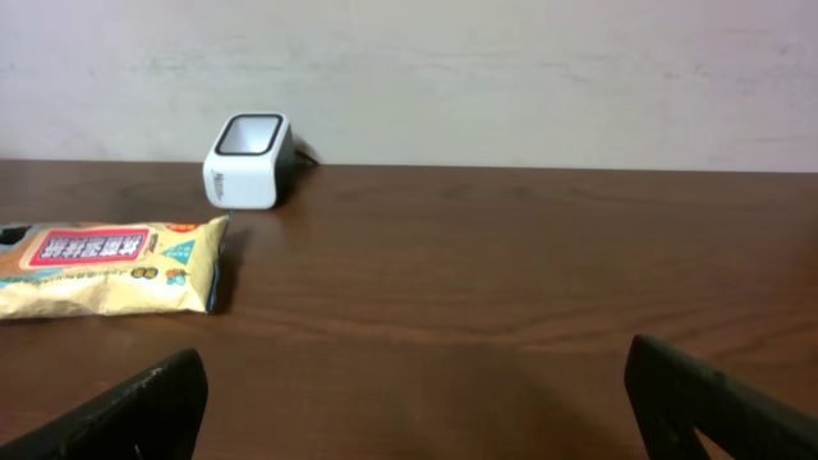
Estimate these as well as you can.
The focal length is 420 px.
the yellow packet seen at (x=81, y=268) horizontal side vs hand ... left
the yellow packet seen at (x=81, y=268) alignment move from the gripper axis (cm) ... left: 26.8 and down: 9.9
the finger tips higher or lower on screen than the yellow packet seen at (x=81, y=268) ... lower
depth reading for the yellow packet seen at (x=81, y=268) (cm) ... 33.8
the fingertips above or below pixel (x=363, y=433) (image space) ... above
